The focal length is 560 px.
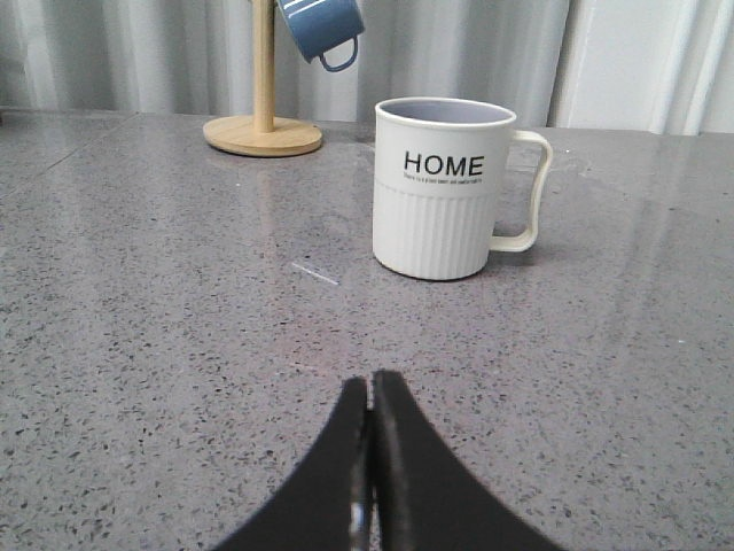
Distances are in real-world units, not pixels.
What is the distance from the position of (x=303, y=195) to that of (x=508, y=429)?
0.297m

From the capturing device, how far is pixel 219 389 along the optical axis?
252 millimetres

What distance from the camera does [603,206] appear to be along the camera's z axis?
1.652 ft

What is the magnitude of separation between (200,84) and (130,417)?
637 mm

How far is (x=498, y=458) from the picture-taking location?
22.4 cm

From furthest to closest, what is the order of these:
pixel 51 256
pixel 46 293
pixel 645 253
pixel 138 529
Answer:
pixel 645 253 → pixel 51 256 → pixel 46 293 → pixel 138 529

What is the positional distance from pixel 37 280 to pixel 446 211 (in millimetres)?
240

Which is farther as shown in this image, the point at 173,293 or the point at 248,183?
the point at 248,183

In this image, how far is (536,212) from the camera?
364 mm

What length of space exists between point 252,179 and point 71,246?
17.9cm

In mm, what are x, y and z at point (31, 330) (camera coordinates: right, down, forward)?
(-165, 34, 284)

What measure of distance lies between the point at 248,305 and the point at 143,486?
0.415 feet

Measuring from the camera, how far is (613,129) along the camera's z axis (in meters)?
0.795

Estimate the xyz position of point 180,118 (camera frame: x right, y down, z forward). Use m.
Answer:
(-0.228, -0.179, 0.708)

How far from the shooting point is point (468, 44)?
2.512ft

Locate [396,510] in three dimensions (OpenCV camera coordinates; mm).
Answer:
(4, 32, 74)

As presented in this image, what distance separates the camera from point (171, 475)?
208mm

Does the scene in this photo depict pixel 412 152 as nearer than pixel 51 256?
Yes

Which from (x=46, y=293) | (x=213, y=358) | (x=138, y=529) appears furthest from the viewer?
(x=46, y=293)

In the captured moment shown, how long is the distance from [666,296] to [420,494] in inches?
13.22

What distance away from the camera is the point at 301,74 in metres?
0.773

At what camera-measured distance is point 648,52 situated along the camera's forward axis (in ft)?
2.463

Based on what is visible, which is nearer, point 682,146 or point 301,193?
point 301,193
